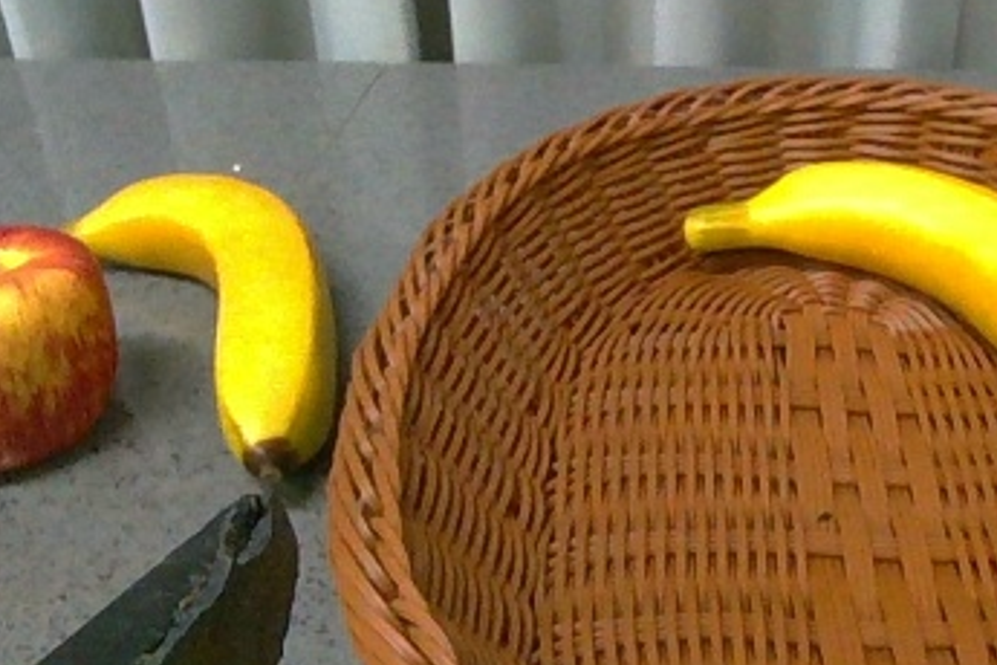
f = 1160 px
Tell me the distance from the viewpoint to the brown wicker basket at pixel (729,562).
Answer:
29.7 cm.
From the wrist camera, does the brown wicker basket show up left or right of the gripper?
Answer:
Right.
The brown wicker basket: how far above or below the gripper axis, as the wrist camera sees it?
Answer:
Down: 14.8 cm.
